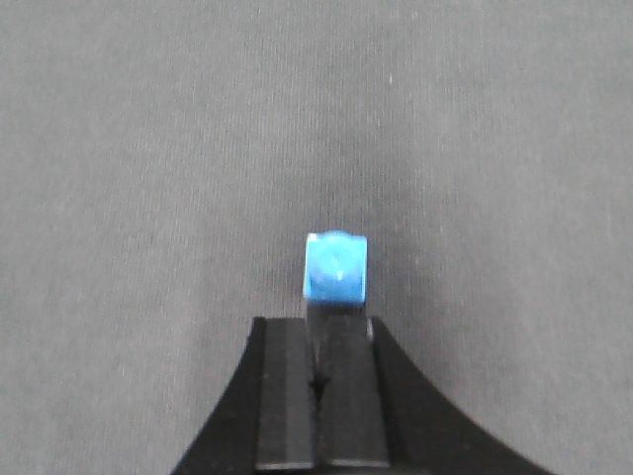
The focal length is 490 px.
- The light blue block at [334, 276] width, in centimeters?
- ~3.0 cm
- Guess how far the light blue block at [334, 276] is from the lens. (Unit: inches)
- ~9.7 in
